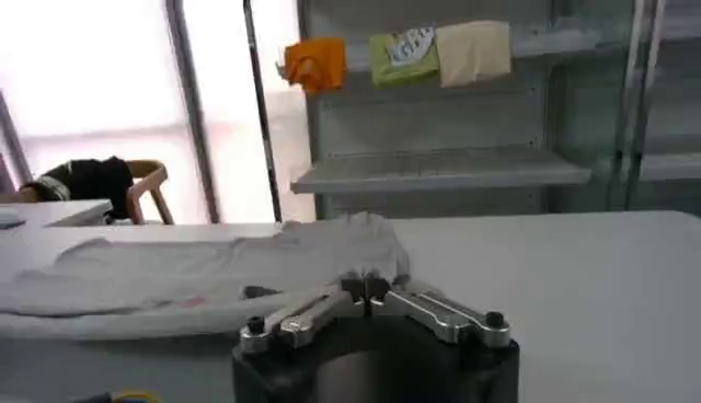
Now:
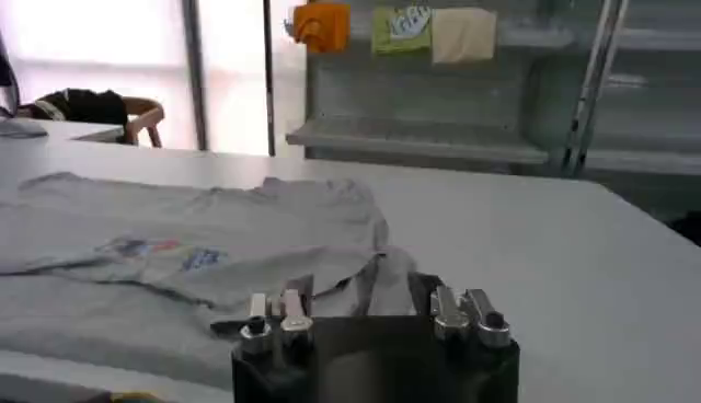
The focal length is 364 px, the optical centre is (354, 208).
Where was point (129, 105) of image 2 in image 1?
[133, 169]
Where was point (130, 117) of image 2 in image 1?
[135, 181]
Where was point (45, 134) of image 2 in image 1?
[23, 222]
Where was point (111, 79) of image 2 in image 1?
[114, 144]
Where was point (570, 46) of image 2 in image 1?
[598, 47]
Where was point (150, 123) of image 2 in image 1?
[154, 184]
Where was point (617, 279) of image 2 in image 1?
out of view
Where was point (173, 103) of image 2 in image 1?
[176, 161]
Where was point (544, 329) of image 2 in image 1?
out of view
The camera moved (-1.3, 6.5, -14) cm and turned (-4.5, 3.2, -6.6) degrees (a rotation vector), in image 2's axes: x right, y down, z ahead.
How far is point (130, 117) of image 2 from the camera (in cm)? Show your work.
In image 1: (135, 181)
Lens distortion: small
Without the rotation = (135, 181) rotated by (4.5, -3.2, 6.6) degrees = (110, 123)
Disparity in x = 110 - 130 = -20 px
Pixels from centre = 110 - 354 = -244 px
Depth = (focal length * move right - pixels from centre * move ahead) / disparity = (364 * (-1.3) - (-244) * (-14)) / (-20) = (-473.2 - 3416) / (-20) = -3889.2 / (-20) = 194.5 cm
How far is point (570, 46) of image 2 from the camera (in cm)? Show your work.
In image 1: (598, 47)
Lens distortion: small
Without the rotation = (598, 47) rotated by (4.5, -3.2, 6.6) degrees = (596, 47)
Disparity in x = 596 - 570 = 26 px
Pixels from centre = 596 - 354 = 242 px
Depth = (focal length * move right - pixels from centre * move ahead) / disparity = (364 * (-1.3) - 242 * (-14)) / 26 = (-473.2 - (-3388)) / 26 = 2914.8 / 26 = 112.1 cm
